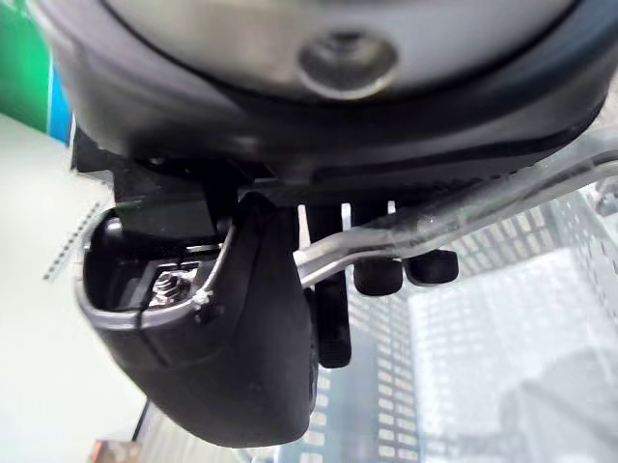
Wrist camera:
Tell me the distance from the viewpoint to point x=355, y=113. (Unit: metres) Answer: 0.049 m.
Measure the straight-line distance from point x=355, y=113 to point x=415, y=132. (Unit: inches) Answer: 0.4 in.
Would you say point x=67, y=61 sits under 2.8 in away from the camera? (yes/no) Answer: Yes.
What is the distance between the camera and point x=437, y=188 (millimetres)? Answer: 76 mm.
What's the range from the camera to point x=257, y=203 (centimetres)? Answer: 6.5 cm.
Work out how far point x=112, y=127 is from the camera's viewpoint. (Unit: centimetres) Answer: 5.1 cm.
